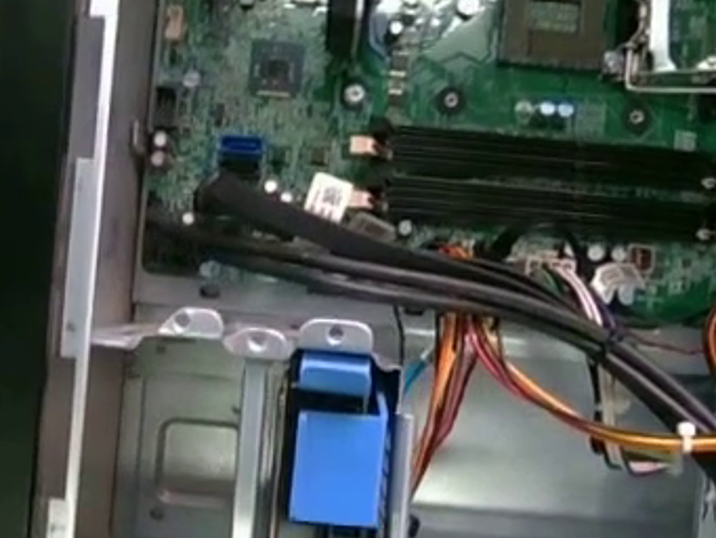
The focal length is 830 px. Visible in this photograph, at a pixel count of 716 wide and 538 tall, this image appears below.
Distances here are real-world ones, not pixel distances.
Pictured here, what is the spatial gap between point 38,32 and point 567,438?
0.886 feet

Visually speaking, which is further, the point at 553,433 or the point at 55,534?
the point at 553,433

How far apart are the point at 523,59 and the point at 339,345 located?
19.4 cm

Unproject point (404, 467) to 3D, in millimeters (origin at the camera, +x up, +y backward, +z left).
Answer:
(-50, -206, -11)

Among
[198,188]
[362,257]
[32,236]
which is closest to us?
[32,236]

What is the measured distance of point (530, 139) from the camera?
340 millimetres

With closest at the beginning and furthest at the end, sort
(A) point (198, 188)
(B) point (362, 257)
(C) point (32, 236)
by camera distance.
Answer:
(C) point (32, 236), (B) point (362, 257), (A) point (198, 188)

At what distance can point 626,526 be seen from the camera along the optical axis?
1.171 ft

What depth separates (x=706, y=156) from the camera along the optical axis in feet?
1.120

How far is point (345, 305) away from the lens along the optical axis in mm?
343

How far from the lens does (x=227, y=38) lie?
340 mm

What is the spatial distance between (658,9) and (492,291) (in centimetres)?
15.1

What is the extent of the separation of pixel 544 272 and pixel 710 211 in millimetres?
76

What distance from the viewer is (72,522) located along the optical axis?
0.181 m

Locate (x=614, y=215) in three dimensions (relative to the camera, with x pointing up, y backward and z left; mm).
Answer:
(21, -339, -101)

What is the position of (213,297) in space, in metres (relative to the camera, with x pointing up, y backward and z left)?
(-0.012, -0.344, 0.061)

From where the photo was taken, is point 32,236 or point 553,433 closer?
point 32,236

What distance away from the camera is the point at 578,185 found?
0.342 meters

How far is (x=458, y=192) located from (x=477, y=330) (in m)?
0.075

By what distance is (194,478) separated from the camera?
1.129ft

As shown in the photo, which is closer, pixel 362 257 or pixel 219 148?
pixel 362 257

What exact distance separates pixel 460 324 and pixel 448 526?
114 millimetres

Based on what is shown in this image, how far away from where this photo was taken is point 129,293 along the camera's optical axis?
33.5cm
